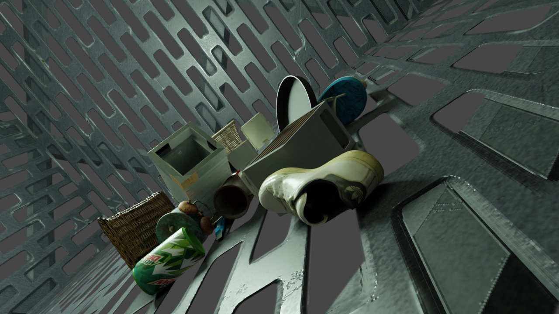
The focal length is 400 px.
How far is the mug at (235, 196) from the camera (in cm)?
102.7
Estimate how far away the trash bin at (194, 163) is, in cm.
110.3
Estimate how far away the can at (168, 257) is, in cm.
88.6
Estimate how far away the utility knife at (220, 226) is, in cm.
101.5
